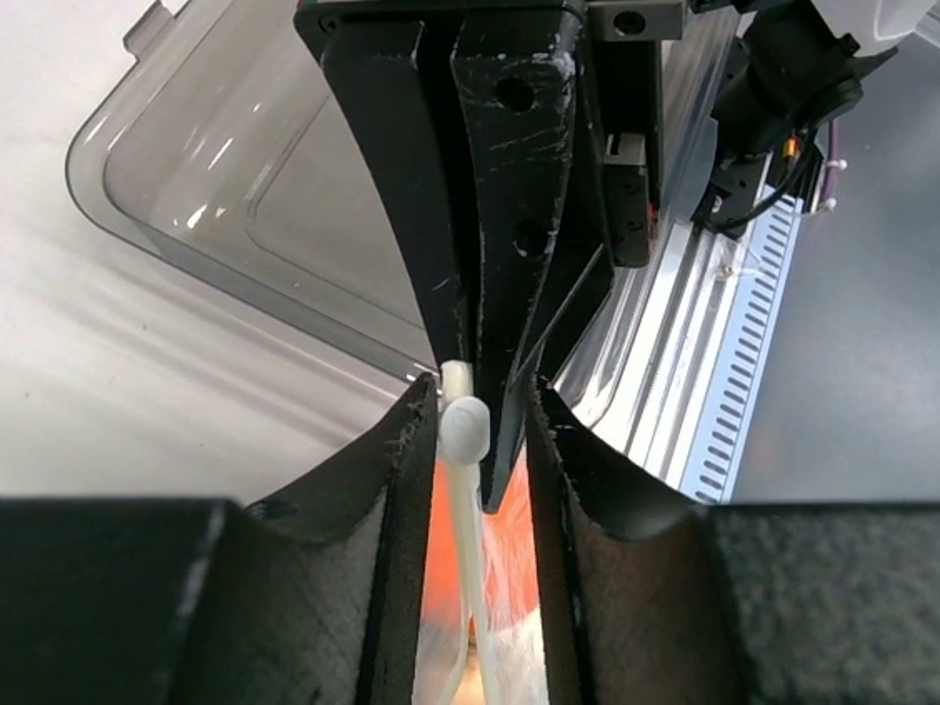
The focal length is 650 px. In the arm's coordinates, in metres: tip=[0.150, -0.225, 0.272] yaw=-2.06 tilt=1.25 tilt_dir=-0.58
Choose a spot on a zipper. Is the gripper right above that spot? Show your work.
Zipper: pixel (464, 435)
Going straight down, the gripper lands at: (470, 395)
Gap right in the image ≈ -0.002 m
Gap up in the image ≈ -0.010 m
Image right, in the arm's axes = (cos(yaw), sin(yaw)) = (cos(-2.06), sin(-2.06)) = (-0.470, -0.883)
Image up, in the arm's axes = (-sin(yaw), cos(yaw)) = (0.883, -0.470)
Move = gap right × image right + gap up × image up = -0.002 × (-0.470, -0.883) + (-0.010) × (0.883, -0.470) = (-0.008, 0.006) m
Target = tip + move = (0.150, -0.225) + (-0.008, 0.006) = (0.142, -0.219) m
Length of the move = √((-0.008)² + 0.006²) = 0.010 m
Lined up (within 0.02 m)? 0.010 < 0.02, so yes
